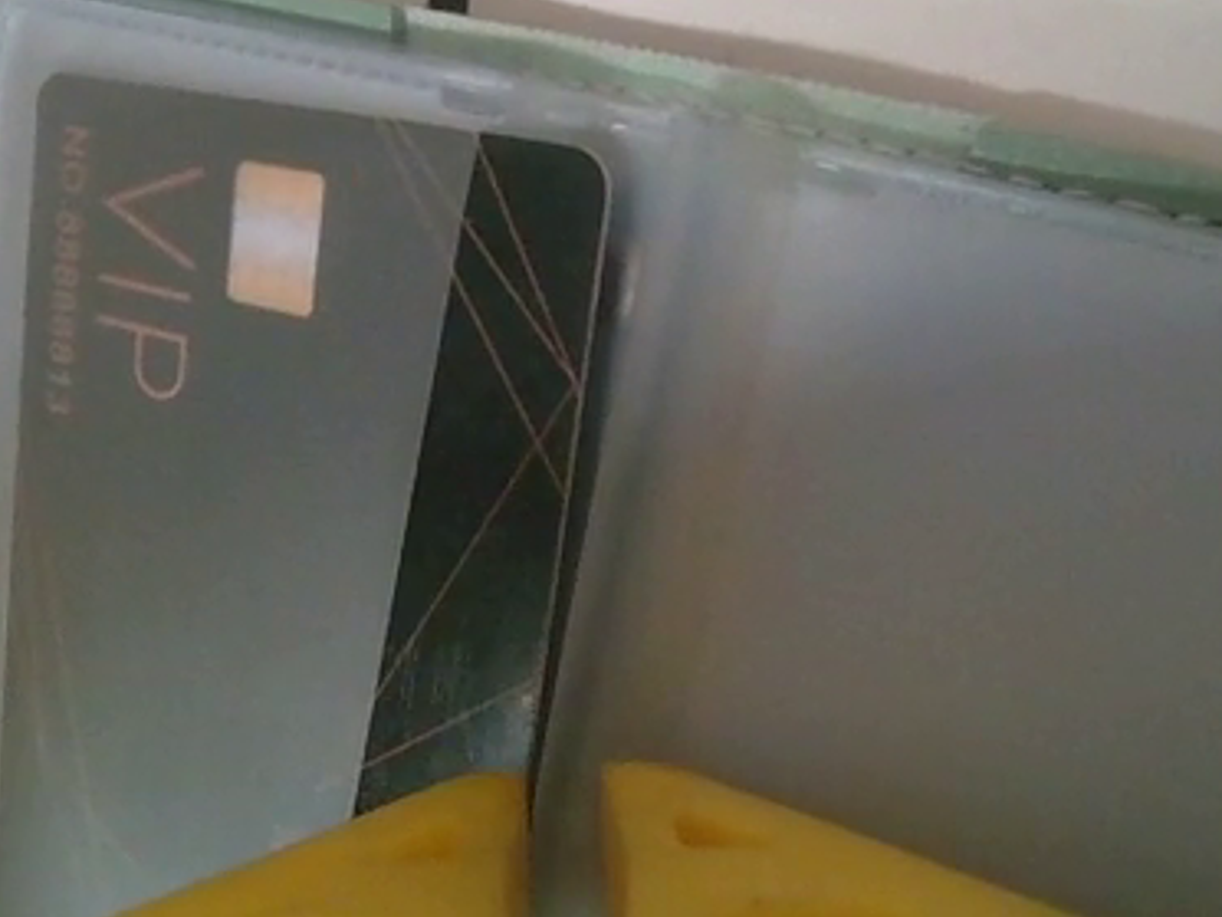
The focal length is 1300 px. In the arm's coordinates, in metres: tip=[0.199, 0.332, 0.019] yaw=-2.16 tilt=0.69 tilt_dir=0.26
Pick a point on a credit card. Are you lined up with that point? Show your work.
Credit card: pixel (307, 468)
Going straight down, the gripper lands at: (599, 813)
Gap right in the image ≈ -0.024 m
Gap up in the image ≈ 0.026 m
Image right, in the arm's axes = (cos(yaw), sin(yaw)) = (cos(-2.16), sin(-2.16)) = (-0.556, -0.831)
Image up, in the arm's axes = (-sin(yaw), cos(yaw)) = (0.831, -0.556)
Move = gap right * image right + gap up * image up = -0.024 * (-0.556, -0.831) + 0.026 * (0.831, -0.556) = (0.035, 0.005) m
Goal = tip + move = (0.199, 0.332) + (0.035, 0.005) = (0.234, 0.337) m
Distance to move = sqrt(0.035^2 + 0.005^2) = 0.035 m
Lined up (within 0.02 m)? 0.035 >= 0.02, so no
